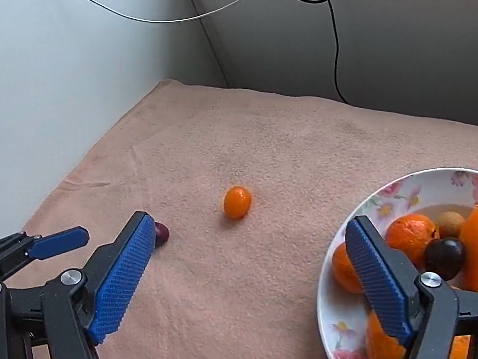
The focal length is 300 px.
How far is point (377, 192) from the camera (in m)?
0.199
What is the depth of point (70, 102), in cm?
36.9
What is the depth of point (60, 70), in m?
0.345
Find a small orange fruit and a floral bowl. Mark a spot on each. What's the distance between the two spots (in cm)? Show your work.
Small orange fruit: at (236, 204), depth ~ 25.4 cm
Floral bowl: at (434, 191), depth ~ 18.9 cm
Offset across the image ~ 15.1 cm
Depth offset = 25.4 - 18.9 = 6.5 cm
Distance = sqrt(offset across the image**2 + depth offset**2) = sqrt(15.1**2 + 6.5**2) = 16.4 cm
